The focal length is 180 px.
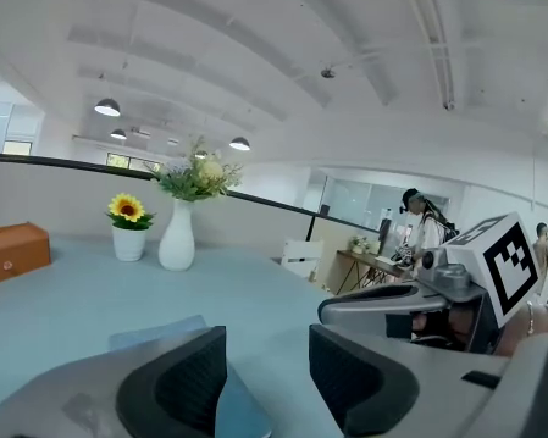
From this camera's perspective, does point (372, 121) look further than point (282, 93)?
No

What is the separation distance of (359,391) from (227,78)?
4.866 m

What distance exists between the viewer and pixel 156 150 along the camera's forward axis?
205.92 inches

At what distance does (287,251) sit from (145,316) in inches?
29.47

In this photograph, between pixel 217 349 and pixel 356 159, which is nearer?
pixel 217 349

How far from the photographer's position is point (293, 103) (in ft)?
13.763

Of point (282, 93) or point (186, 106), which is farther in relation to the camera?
point (186, 106)

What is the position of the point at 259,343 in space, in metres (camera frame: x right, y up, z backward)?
(-0.025, -0.220, -0.282)

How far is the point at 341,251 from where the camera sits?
166.5cm

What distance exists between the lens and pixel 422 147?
8.604ft

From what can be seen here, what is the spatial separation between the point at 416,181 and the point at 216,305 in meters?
4.362

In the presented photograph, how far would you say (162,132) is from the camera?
205.42 inches

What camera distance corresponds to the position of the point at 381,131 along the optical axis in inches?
124.97

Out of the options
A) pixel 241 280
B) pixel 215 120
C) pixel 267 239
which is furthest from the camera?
pixel 215 120

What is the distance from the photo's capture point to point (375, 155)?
126.87 inches

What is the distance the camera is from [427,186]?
10.721 feet

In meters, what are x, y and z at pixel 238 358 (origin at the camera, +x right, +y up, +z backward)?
(-0.054, -0.215, -0.236)

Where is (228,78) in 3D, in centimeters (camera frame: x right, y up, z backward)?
(-97.2, 315.5, -356.4)

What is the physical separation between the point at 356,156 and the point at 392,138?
0.762 m

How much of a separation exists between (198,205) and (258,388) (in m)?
0.704

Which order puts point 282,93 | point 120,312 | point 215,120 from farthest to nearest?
point 215,120 → point 282,93 → point 120,312

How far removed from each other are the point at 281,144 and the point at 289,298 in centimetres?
501.4

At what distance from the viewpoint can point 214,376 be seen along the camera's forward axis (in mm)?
80
